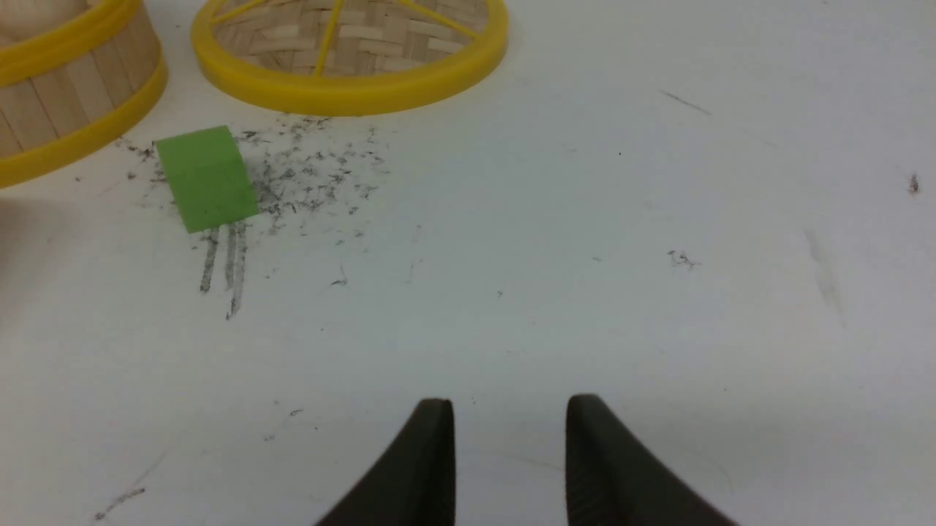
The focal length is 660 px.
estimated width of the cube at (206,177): 1.4 inches
